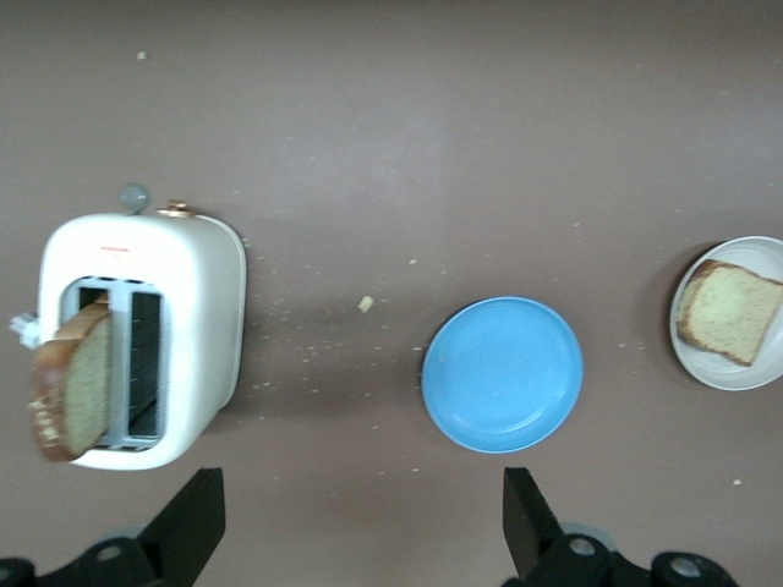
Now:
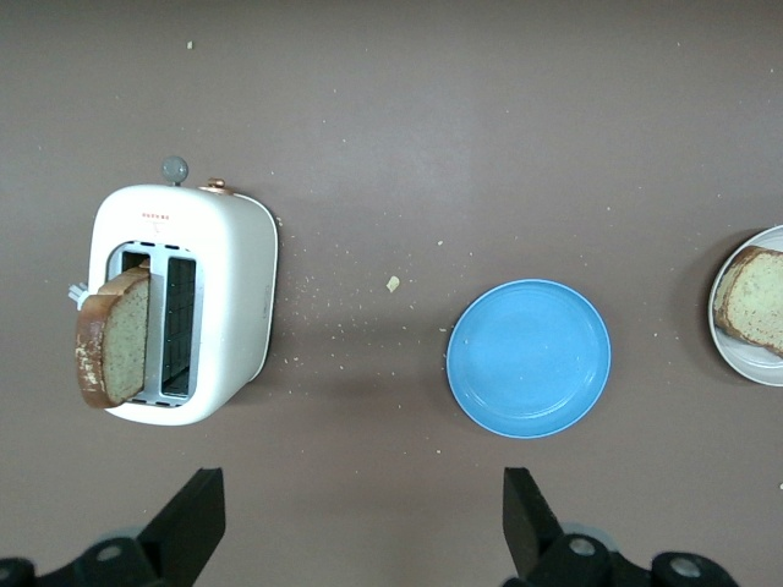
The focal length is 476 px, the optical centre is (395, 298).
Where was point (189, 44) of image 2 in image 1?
[141, 55]
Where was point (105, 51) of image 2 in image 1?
[45, 61]
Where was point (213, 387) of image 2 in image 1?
[183, 426]
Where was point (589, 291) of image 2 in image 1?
[559, 306]
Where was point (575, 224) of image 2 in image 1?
[545, 240]
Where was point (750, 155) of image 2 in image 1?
[705, 172]
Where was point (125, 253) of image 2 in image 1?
[81, 289]
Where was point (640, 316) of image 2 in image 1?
[607, 328]
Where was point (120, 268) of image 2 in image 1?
[76, 305]
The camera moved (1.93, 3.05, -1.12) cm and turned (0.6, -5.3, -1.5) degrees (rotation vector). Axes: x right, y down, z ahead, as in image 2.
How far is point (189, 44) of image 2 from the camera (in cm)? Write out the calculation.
Same point in image 1: (141, 55)
Lens distortion: small
With the camera's turn undone = (141, 55) rotated by (-0.6, 5.3, 1.5) degrees = (202, 66)
Disparity in y = 66 - 44 = 22 px
Pixels from centre = 66 - 298 = -232 px
Depth = (focal length * move down - pixels from centre * move ahead) / disparity = (476 * 3.05 - (-232) * (-1.12)) / 22 = (1451.8 - 259.84) / 22 = 1191.96 / 22 = 54.2 cm
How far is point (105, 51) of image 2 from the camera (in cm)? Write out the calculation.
Same point in image 1: (45, 61)
Lens distortion: small
With the camera's turn undone = (45, 61) rotated by (-0.6, 5.3, 1.5) degrees = (116, 73)
Disparity in y = 73 - 51 = 22 px
Pixels from centre = 73 - 298 = -225 px
Depth = (focal length * move down - pixels from centre * move ahead) / disparity = (476 * 3.05 - (-225) * (-1.12)) / 22 = (1451.8 - 252) / 22 = 1199.8 / 22 = 54.5 cm
